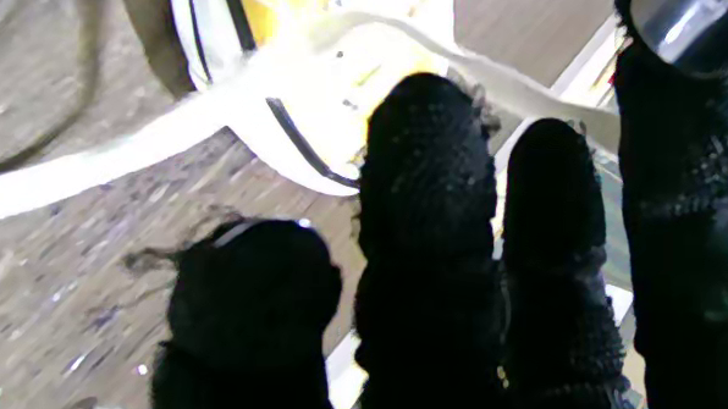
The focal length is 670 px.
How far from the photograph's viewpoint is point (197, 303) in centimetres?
9.6

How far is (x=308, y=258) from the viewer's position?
9.7cm

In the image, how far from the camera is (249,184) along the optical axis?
26.5 centimetres

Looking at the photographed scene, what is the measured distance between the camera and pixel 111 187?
0.672 feet

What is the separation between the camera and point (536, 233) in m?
0.12

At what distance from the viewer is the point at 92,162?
191 millimetres

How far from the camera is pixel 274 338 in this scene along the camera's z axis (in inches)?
3.85

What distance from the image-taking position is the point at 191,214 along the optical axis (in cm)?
24.7
